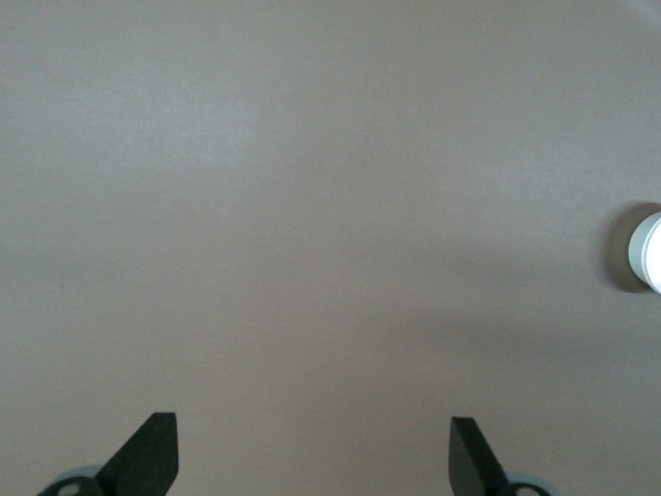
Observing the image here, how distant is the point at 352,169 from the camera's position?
57.1 centimetres

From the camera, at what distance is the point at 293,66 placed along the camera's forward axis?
0.555 m

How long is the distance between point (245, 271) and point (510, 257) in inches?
13.32

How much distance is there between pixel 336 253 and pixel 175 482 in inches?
15.09

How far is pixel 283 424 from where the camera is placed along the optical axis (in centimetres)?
61.1

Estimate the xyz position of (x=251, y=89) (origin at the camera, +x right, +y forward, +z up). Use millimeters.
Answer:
(-93, 558, 188)

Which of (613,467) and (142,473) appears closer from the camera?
(142,473)

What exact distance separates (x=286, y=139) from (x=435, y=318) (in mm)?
294

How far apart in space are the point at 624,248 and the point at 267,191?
0.463 meters

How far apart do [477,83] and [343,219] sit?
0.230m

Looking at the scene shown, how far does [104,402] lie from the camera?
23.86 inches

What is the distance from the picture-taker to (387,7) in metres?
0.548

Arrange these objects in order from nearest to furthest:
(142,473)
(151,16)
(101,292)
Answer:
(142,473) → (151,16) → (101,292)

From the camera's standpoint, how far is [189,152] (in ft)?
1.860

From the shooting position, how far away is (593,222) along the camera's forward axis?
1.909 feet

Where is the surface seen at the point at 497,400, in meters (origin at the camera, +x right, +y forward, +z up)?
(0.226, 0.609, -0.207)

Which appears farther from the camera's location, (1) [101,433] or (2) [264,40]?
(1) [101,433]

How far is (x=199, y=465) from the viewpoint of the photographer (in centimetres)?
61.8

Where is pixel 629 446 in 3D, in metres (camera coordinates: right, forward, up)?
(0.417, 0.617, -0.276)

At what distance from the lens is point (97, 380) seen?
60.2cm

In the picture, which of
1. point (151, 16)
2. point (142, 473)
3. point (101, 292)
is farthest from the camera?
point (101, 292)

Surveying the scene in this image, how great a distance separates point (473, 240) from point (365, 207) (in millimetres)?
145

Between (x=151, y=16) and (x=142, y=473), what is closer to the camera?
(x=142, y=473)
